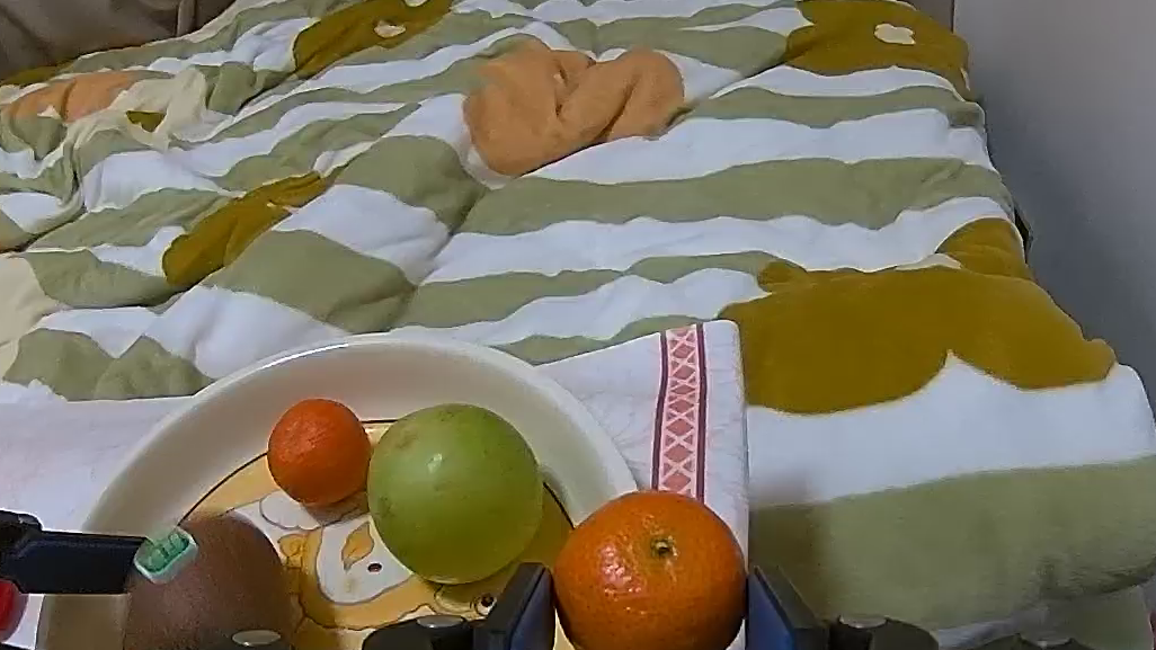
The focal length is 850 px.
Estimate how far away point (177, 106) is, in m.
0.95
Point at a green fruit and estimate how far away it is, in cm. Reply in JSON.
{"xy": [453, 477], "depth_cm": 23.1}
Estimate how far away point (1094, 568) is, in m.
0.38
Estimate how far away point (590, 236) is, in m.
0.70
